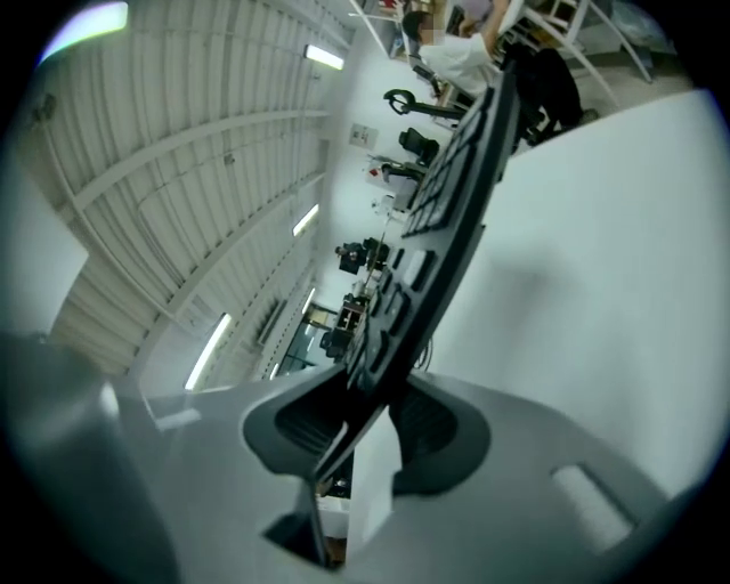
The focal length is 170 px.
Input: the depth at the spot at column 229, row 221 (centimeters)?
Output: 197.1 cm
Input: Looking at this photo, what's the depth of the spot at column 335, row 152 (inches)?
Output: 133.3 in
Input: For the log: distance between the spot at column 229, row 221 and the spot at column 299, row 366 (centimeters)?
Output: 405.2 cm
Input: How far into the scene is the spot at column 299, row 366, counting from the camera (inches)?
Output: 174.9 in
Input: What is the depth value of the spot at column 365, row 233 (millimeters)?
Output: 4944 mm
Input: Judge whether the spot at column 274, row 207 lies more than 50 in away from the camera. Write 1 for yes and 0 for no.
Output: 1
